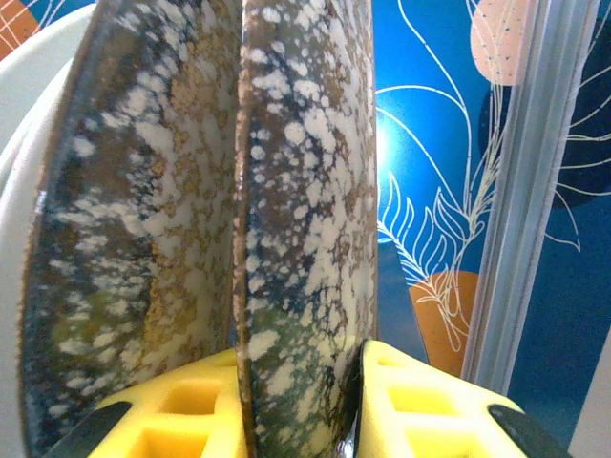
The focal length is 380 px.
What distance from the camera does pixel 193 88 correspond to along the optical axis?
82mm

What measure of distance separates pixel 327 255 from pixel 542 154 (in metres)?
0.348

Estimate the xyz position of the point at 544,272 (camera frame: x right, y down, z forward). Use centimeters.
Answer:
(23.1, 4.2, 35.7)

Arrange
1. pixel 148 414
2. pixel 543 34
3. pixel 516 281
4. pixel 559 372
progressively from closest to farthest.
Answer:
1. pixel 148 414
2. pixel 543 34
3. pixel 559 372
4. pixel 516 281

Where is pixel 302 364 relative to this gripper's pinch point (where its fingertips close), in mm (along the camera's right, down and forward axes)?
(-2, -8, -24)

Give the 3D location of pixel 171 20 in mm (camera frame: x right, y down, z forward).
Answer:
(-27, -42, 75)

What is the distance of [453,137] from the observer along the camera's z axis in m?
0.369

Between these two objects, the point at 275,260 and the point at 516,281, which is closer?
the point at 275,260

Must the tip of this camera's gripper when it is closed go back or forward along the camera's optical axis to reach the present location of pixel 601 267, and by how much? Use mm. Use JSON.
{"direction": "forward", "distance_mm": 192}

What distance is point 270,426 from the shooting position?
0.214 ft

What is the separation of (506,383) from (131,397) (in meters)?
0.467

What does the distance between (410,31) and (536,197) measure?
194 millimetres

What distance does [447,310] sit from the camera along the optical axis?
0.439 m

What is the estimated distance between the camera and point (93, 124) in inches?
2.54

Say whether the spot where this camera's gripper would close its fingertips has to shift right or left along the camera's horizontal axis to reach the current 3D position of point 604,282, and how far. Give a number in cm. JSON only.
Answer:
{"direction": "right", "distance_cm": 22.8}

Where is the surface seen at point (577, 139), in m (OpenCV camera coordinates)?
(0.230, -0.075, 0.313)

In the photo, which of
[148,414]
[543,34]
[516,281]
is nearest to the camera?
[148,414]

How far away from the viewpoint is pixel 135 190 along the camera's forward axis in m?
0.072

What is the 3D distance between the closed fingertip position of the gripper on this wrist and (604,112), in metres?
0.322

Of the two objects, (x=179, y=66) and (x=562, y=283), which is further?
(x=562, y=283)

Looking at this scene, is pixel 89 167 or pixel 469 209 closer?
pixel 89 167

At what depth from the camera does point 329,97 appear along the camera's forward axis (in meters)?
0.074

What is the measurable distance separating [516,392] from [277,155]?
460 mm

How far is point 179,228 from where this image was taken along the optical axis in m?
0.084

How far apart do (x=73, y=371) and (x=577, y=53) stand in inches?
15.64

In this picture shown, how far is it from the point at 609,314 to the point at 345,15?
31.4 centimetres

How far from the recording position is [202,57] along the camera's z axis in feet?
0.273
